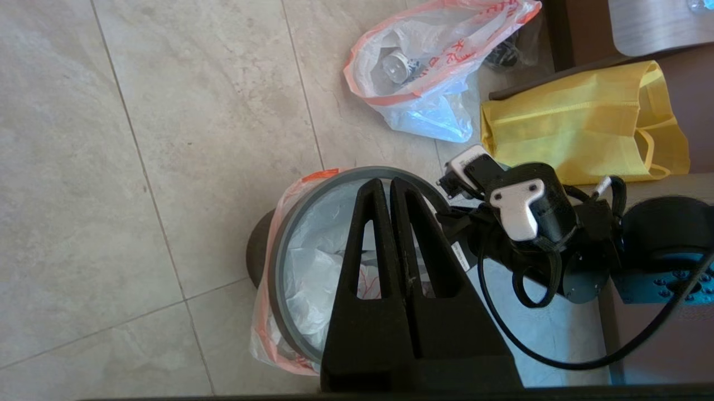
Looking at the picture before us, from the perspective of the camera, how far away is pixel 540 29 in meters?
0.940

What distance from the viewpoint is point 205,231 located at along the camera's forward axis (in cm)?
62.5

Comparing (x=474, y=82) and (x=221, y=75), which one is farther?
(x=474, y=82)

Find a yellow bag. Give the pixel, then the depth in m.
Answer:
[579, 134], 0.780 m

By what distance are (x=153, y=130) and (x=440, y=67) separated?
492 millimetres

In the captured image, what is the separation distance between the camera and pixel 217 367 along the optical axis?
24.70 inches

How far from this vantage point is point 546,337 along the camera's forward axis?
3.486 ft

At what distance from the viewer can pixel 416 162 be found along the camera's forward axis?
2.745 feet

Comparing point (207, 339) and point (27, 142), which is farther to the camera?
point (207, 339)

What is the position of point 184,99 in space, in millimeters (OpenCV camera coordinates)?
(-295, -182, 616)

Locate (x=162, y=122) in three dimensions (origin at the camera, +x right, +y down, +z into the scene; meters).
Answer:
(-0.324, -0.139, 0.599)

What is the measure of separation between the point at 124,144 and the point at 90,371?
13.84 inches

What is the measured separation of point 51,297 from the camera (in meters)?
0.523

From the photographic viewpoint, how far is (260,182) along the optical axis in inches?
26.45

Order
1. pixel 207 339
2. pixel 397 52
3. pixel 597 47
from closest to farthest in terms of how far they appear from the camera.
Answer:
pixel 207 339
pixel 397 52
pixel 597 47

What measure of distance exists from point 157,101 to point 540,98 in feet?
2.521

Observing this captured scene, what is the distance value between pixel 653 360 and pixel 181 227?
54.21 inches

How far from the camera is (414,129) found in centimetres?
76.6
